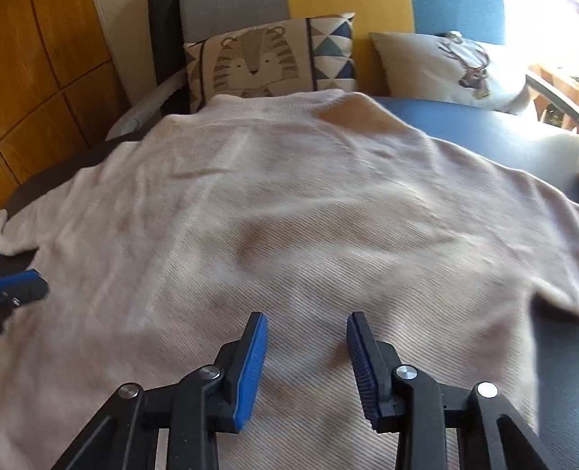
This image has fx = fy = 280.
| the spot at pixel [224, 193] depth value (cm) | 21.5 |
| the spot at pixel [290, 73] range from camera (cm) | 65.8 |
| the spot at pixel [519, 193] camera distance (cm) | 17.5 |
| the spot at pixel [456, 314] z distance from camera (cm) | 12.0 |
